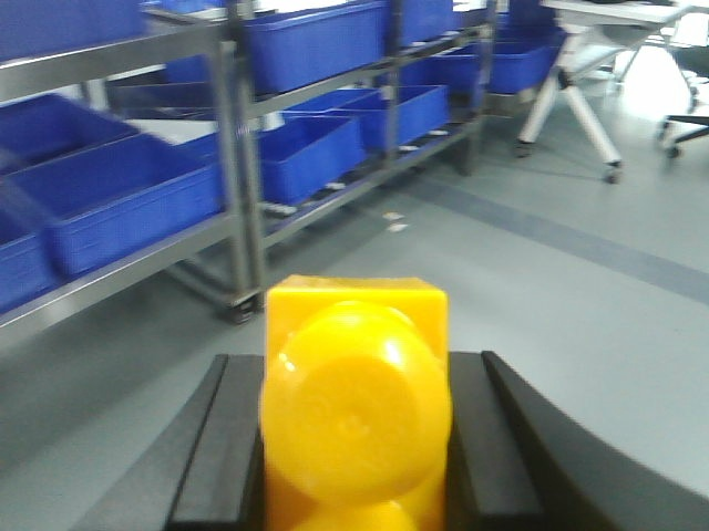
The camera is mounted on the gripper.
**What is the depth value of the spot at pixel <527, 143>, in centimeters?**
About 277.4 centimeters from the camera.

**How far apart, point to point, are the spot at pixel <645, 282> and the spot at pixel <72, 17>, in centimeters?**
186.2 centimeters or so.

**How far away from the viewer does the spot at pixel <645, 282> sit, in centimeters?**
It's 192.0 centimeters away.

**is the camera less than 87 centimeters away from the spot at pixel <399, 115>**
No.

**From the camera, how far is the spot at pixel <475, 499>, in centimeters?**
I'd estimate 10.1 centimeters.

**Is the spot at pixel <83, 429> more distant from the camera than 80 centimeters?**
Yes.

